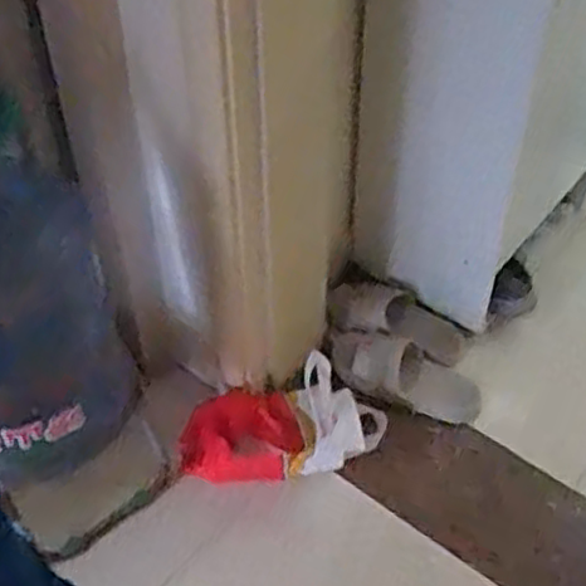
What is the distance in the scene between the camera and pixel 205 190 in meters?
1.168

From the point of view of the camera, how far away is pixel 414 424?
1.485m

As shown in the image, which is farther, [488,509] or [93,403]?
[488,509]

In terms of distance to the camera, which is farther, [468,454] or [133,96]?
[468,454]

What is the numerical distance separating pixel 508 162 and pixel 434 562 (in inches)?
27.34

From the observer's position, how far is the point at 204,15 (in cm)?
98.2

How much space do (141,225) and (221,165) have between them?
30.2 centimetres

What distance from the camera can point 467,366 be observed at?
5.236ft

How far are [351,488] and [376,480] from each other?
0.047m

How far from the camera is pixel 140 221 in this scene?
1358 millimetres

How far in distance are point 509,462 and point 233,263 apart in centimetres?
61.1

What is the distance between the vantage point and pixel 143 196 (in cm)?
130.6

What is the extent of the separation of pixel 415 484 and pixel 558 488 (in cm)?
24.5

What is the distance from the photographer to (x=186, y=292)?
1.383 m

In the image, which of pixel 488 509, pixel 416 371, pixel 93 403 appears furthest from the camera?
pixel 416 371

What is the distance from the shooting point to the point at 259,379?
1515 millimetres

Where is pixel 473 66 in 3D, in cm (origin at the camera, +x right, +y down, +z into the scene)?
(30.5, -38.4, 138.8)

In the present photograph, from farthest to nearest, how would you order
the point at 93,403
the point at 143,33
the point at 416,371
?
the point at 416,371 > the point at 93,403 > the point at 143,33

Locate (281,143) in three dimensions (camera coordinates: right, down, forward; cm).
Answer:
(-2.1, -27.2, 152.2)

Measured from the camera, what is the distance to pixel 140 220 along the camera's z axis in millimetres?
1355

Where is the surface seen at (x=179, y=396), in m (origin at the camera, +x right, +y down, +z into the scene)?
(-0.192, 0.175, 1.456)

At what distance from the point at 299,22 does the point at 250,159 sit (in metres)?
0.439
